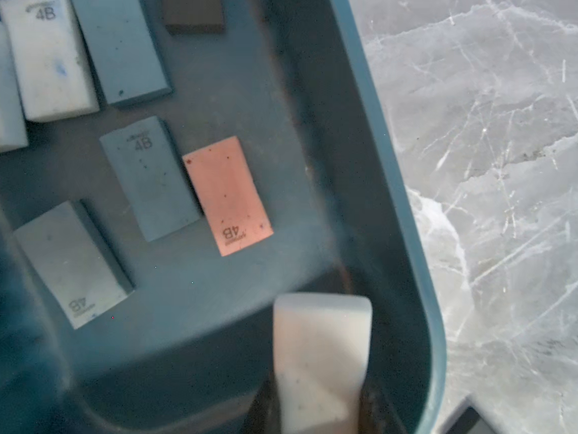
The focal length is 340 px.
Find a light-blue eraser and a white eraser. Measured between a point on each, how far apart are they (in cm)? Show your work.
Light-blue eraser: at (132, 79), depth ≈ 14.0 cm
White eraser: at (38, 16), depth ≈ 13.3 cm
Gap in the image plane ≈ 3.9 cm
Depth gap = 14.0 - 13.3 = 0.7 cm
Total distance = sqrt(gap in the image plane^2 + depth gap^2) = sqrt(3.9^2 + 0.7^2) = 4.0 cm
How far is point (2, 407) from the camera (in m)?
0.124
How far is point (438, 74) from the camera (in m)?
0.176
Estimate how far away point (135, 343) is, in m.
0.153
